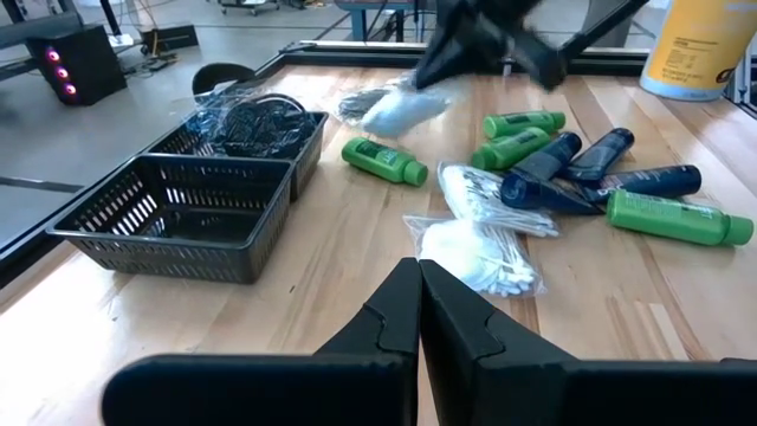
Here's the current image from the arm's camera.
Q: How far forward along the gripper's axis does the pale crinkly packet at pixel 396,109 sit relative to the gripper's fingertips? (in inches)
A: 12.4 in
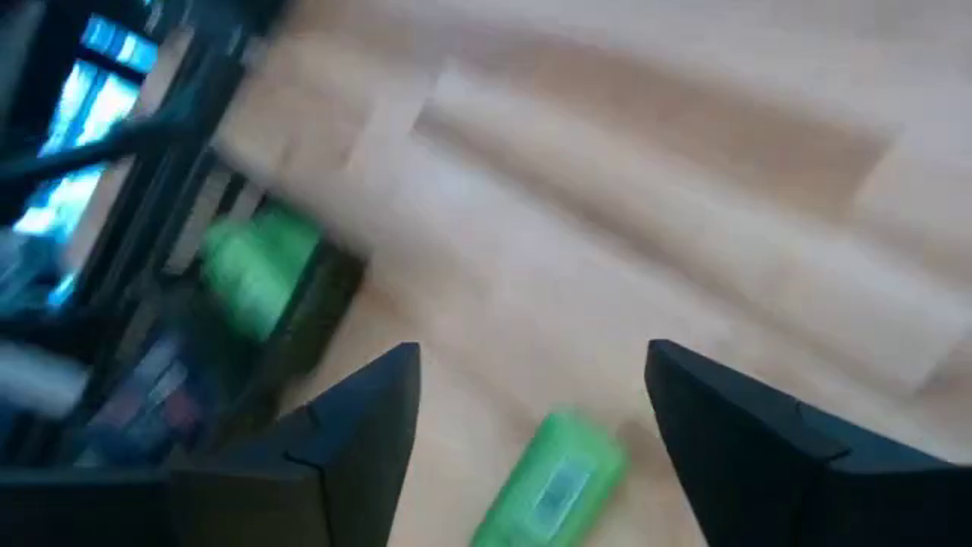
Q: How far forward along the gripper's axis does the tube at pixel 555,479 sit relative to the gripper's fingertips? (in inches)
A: 2.3 in
